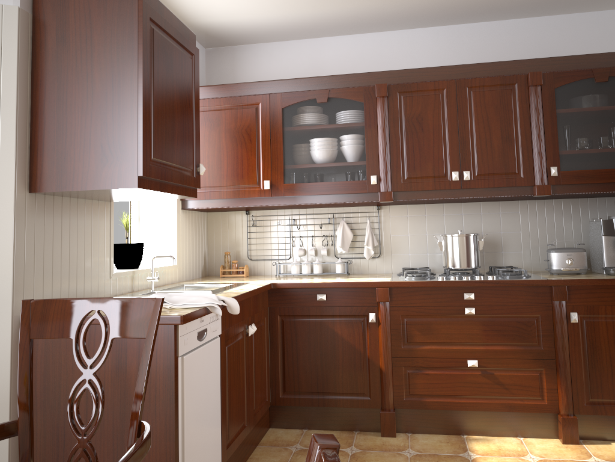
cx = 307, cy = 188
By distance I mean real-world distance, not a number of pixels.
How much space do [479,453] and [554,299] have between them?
84cm

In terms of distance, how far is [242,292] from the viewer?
2.50 metres

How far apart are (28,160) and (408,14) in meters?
2.38

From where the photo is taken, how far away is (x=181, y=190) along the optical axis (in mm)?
2267

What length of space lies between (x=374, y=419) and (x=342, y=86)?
1.90m

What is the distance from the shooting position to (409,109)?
3.09 metres

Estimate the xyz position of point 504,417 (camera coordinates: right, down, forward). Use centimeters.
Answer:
(103, 119, 277)

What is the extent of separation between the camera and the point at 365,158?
312cm

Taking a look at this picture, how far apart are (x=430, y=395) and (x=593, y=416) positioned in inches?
31.8

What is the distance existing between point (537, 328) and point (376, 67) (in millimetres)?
1917

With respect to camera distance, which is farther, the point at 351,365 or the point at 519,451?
the point at 351,365

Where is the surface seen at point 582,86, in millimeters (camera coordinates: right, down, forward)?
(1520, -563, 2930)

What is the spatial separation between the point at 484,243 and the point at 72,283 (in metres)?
2.42

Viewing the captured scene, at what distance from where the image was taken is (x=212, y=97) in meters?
3.34

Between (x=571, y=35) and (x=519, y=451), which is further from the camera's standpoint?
(x=571, y=35)

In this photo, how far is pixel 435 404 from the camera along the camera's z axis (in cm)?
281

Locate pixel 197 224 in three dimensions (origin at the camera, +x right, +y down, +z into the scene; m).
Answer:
(-0.74, 0.24, 3.56)

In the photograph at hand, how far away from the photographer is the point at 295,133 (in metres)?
3.21

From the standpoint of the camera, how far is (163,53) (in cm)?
211

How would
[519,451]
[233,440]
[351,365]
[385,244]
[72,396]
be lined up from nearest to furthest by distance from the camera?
[72,396] < [233,440] < [519,451] < [351,365] < [385,244]

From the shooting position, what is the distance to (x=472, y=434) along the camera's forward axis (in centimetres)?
279

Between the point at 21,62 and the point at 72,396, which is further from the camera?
the point at 21,62

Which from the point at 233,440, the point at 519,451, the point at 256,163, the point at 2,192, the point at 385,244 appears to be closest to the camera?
the point at 2,192
